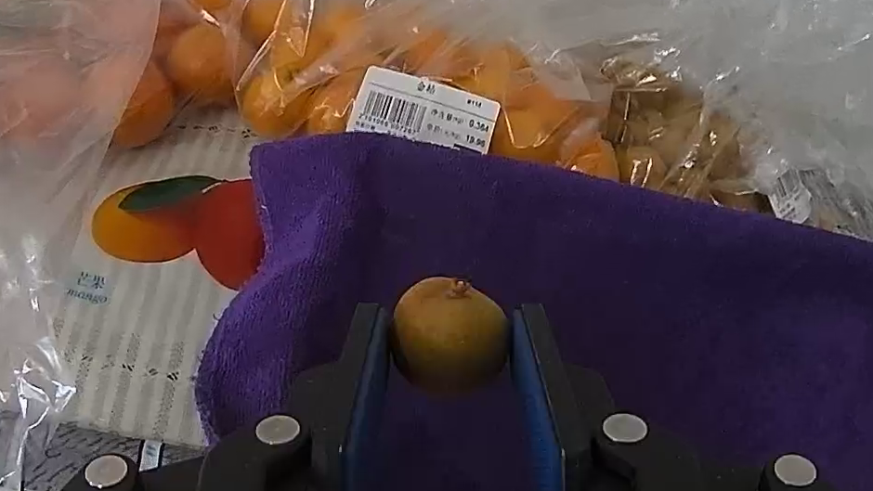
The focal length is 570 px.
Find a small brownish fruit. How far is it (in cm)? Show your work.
Pixel: (450, 335)
Endpoints: (445, 392), (455, 278)
Apparent size = √((455 − 445)² + (392 − 278)²) = 114 px
Actual size ≈ 2.4 cm
Depth = focal length × actual size / apparent size = 570 × 2.4 / 114 = 12.0 cm
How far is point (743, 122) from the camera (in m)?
0.24
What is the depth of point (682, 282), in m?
0.21
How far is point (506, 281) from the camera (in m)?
0.20
